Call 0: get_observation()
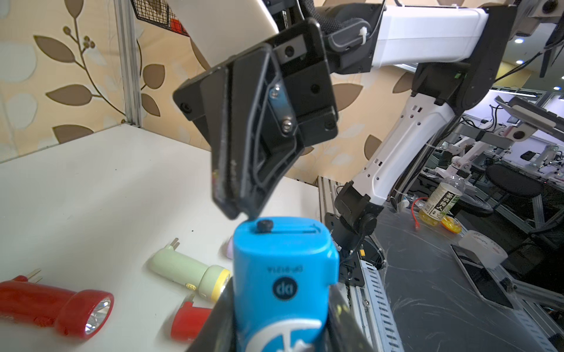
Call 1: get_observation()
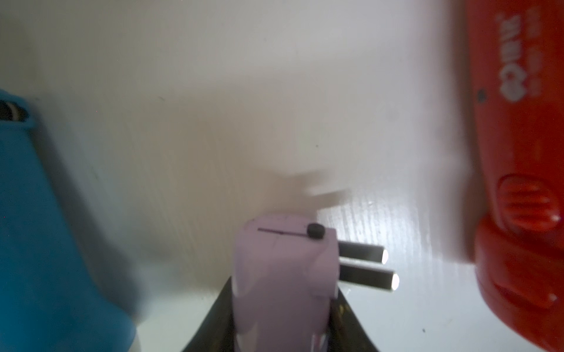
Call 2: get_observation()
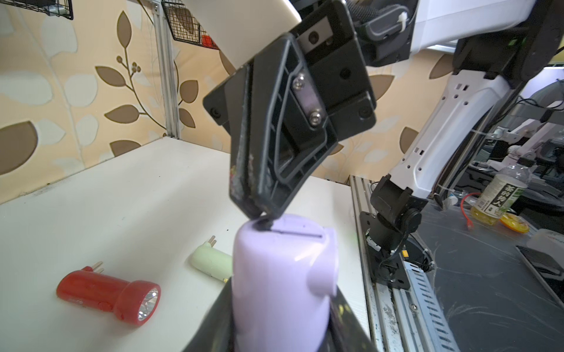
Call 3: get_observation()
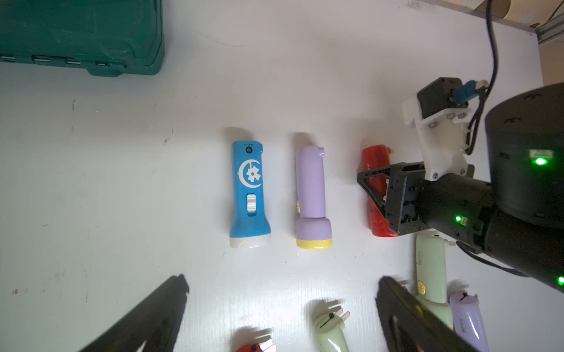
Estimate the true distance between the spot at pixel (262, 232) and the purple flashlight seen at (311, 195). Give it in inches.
3.0 inches
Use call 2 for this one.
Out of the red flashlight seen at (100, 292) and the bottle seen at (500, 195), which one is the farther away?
the bottle
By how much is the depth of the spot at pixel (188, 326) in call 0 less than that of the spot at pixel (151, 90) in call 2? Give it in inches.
17.2 inches
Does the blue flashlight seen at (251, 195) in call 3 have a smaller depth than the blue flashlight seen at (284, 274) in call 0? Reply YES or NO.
NO
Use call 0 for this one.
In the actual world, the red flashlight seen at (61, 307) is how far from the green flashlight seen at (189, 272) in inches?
5.4 inches
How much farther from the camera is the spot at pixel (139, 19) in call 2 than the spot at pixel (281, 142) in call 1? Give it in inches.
20.3 inches
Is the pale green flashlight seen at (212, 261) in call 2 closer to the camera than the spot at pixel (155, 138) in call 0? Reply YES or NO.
YES
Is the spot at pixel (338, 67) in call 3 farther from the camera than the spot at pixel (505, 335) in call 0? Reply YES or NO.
NO
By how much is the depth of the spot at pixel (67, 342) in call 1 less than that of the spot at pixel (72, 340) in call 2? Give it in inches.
6.6 inches
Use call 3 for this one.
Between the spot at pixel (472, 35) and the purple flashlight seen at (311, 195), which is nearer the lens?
the purple flashlight seen at (311, 195)
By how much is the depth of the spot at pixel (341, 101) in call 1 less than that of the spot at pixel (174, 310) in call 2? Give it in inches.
8.1 inches
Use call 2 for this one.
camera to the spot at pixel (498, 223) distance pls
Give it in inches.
23.2 inches
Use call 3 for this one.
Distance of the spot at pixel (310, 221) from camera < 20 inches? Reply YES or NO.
YES
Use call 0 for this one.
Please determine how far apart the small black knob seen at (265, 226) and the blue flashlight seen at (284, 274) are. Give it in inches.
0.8 inches
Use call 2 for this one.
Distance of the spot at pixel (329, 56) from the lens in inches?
4.9 inches
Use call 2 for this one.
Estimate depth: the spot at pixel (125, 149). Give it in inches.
25.3 inches
